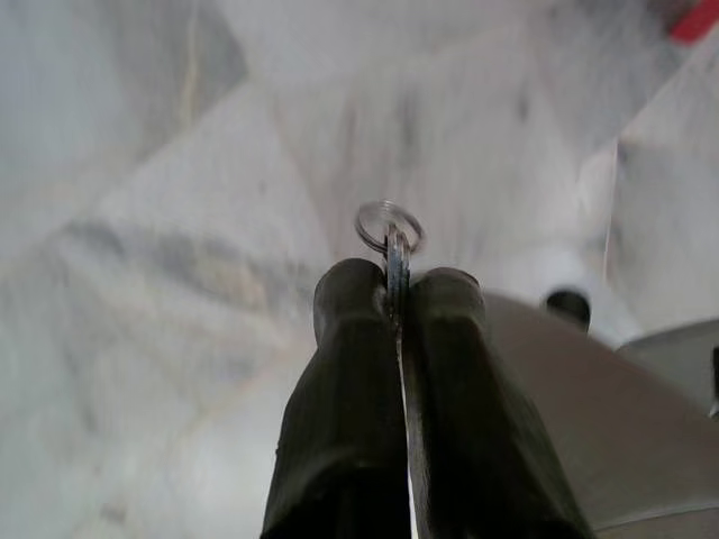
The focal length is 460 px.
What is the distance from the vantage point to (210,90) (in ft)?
2.087

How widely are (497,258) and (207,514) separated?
21.45 inches

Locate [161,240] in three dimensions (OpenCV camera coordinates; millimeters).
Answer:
(-275, -39, 639)

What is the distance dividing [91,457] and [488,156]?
27.48 inches

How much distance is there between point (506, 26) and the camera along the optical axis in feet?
2.126

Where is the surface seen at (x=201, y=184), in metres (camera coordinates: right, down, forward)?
(-0.218, -0.117, 0.637)

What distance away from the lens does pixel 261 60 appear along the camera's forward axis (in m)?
0.637

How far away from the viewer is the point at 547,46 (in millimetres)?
651

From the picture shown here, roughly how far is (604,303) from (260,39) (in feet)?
2.011

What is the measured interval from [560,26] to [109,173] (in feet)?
2.194

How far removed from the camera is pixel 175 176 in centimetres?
63.7

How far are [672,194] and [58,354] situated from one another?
903 millimetres

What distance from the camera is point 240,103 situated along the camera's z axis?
0.637 metres

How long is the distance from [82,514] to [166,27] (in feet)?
2.260

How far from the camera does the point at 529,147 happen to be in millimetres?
649

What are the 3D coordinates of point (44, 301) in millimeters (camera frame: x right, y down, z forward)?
(-437, 45, 638)

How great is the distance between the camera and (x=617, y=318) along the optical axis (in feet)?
2.147

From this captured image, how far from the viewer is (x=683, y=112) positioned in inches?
26.07
